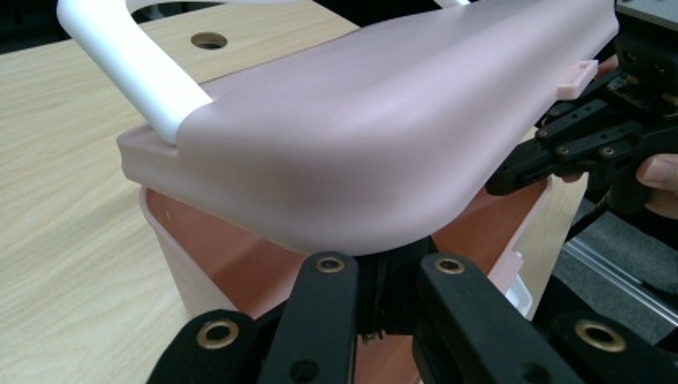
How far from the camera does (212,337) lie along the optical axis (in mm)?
60

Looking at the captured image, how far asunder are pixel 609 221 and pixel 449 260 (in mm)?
1683

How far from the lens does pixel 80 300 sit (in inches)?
9.75

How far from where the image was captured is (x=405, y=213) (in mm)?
82

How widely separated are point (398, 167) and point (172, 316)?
0.239 meters

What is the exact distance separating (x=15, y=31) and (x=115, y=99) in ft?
5.075

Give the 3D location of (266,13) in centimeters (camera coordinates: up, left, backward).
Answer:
(29.9, 12.2, -58.5)

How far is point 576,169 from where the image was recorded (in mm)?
220

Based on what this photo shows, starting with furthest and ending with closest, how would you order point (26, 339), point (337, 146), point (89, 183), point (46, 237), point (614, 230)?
point (614, 230) → point (89, 183) → point (46, 237) → point (26, 339) → point (337, 146)

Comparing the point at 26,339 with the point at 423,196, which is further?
the point at 26,339

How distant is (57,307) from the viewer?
24.3 centimetres

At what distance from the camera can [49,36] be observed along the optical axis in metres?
1.414

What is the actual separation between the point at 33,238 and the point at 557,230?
501 mm

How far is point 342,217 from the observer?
8.1 cm

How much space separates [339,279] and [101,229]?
292 mm

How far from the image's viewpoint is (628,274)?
122.7cm

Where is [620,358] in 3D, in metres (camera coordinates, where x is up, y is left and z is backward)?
(-0.024, -0.041, -0.051)

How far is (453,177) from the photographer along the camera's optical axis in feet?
0.293

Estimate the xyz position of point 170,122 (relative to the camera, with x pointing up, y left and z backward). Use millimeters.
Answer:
(24, 58, -121)

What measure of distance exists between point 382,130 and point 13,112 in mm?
432

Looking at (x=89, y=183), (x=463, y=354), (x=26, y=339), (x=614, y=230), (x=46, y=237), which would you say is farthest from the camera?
(x=614, y=230)

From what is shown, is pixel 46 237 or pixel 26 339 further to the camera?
pixel 46 237

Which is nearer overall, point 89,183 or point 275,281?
point 275,281
